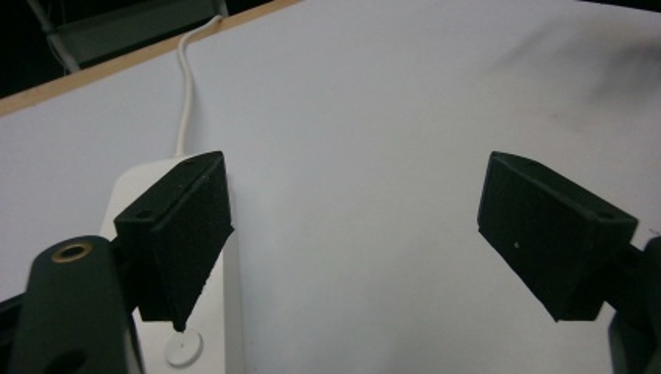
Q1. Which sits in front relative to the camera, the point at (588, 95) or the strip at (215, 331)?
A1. the strip at (215, 331)

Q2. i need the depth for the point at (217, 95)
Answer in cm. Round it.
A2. approx. 35cm

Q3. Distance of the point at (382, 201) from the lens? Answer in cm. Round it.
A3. approx. 23cm

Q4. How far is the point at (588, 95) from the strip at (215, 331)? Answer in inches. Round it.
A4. approx. 14in

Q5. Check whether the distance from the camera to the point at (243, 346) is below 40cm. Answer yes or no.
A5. yes

